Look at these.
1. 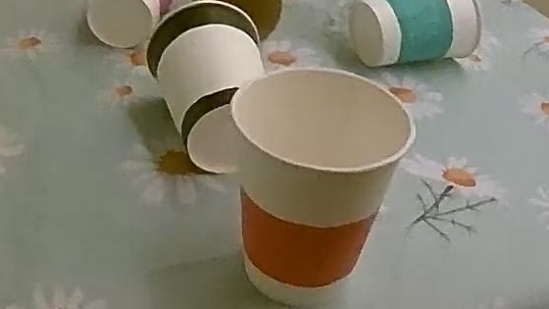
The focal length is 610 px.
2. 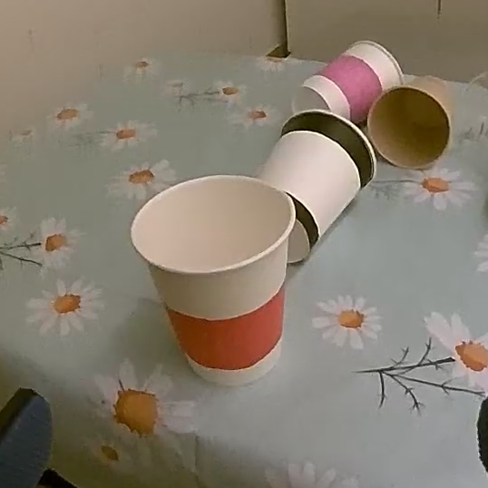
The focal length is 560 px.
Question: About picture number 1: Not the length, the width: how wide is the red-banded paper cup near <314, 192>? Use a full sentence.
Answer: For the red-banded paper cup near <314, 192>, the width is 63 millimetres.

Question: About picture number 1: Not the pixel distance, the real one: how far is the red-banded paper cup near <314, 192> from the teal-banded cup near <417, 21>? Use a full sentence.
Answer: In the real scene, the red-banded paper cup near <314, 192> and the teal-banded cup near <417, 21> are separated by 273 millimetres, point to point.

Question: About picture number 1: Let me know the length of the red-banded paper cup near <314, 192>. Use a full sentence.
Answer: In the real world, the longest dimension of the red-banded paper cup near <314, 192> is about 96 millimetres.

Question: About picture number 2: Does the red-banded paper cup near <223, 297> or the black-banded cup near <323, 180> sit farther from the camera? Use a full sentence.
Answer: Of the pair the red-banded paper cup near <223, 297> and the black-banded cup near <323, 180>, the one farther out is the black-banded cup.

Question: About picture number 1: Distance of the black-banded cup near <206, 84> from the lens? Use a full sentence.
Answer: Looking through the camera, the black-banded cup near <206, 84> is about 329 millimetres away.

